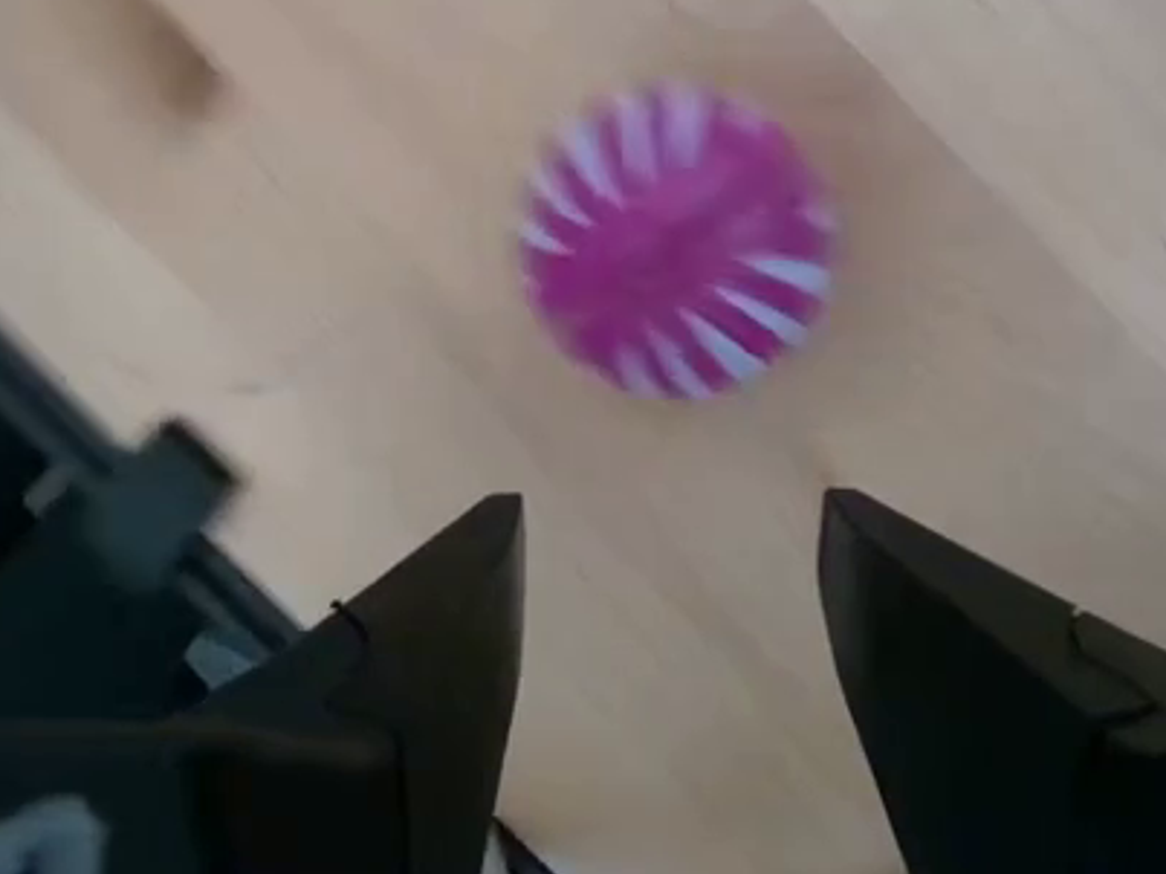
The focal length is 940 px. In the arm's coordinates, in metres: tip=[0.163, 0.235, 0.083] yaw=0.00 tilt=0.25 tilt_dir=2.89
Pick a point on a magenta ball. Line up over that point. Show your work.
Magenta ball: at (675, 235)
Spot straight below the gripper: (720, 385)
Offset right in the image ≈ -0.008 m
Offset up in the image ≈ 0.026 m
Image right, in the arm's axes = (cos(yaw), sin(yaw)) = (cos(0.00), sin(0.00)) = (1.000, 0.000)
Image up, in the arm's axes = (-sin(yaw), cos(yaw)) = (0.000, 1.000)
Move = offset right × image right + offset up × image up = -0.008 × (1.000, 0.000) + 0.026 × (0.000, 1.000) = (-0.008, 0.026) m
New position = tip + move = (0.163, 0.235) + (-0.008, 0.026) = (0.155, 0.261) m
Distance to move = √((-0.008)² + 0.026²) = 0.027 m
Lined up already (within 0.02 m)? 0.027 ≥ 0.02, so no
